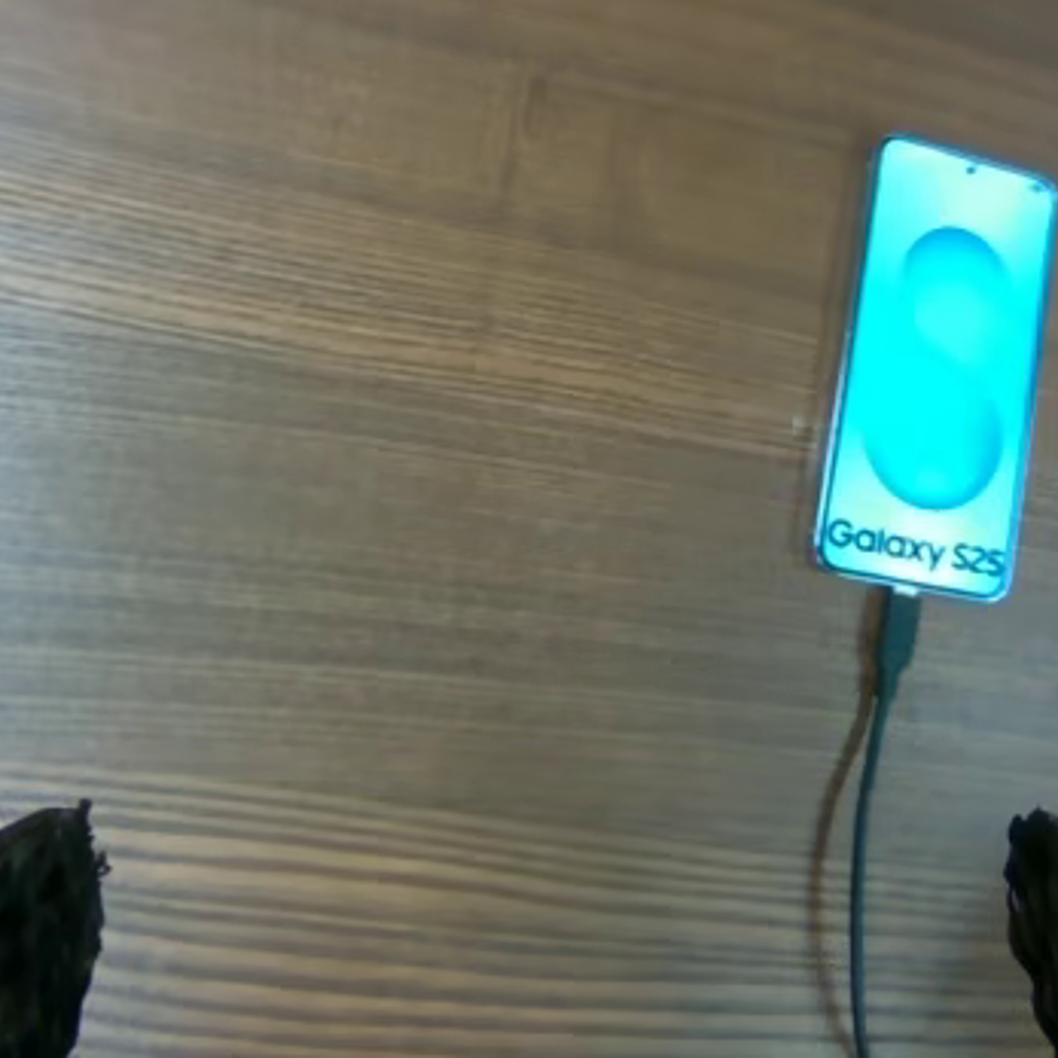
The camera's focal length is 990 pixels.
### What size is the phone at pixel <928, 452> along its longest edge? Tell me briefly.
I'd put the phone at pixel <928, 452> at 14.5 cm.

